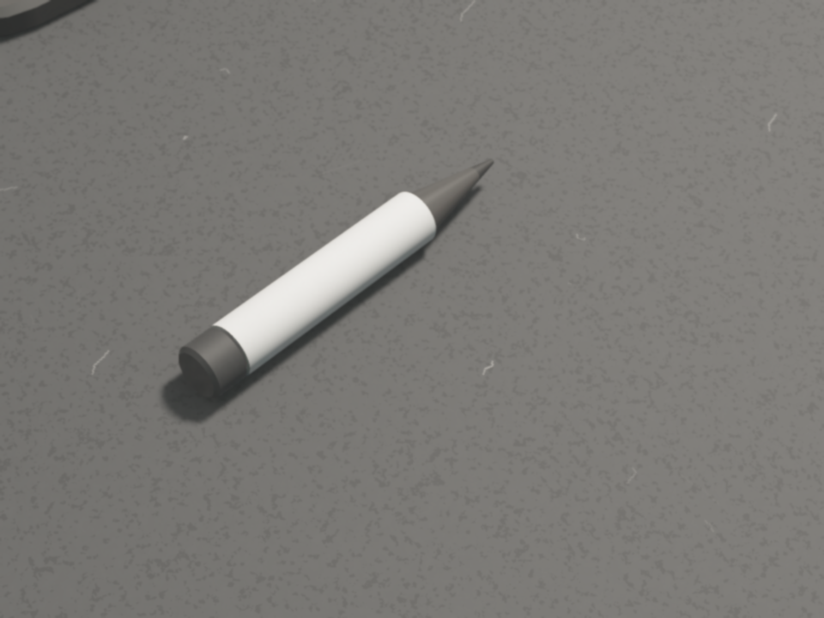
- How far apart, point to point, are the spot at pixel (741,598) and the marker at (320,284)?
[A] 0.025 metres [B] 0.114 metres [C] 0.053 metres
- [B]
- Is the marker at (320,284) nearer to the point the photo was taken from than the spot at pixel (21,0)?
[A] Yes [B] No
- [A]
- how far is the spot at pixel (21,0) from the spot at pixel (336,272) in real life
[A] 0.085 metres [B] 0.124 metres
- [B]
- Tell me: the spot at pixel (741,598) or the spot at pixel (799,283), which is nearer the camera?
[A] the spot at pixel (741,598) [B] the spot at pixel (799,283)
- [A]
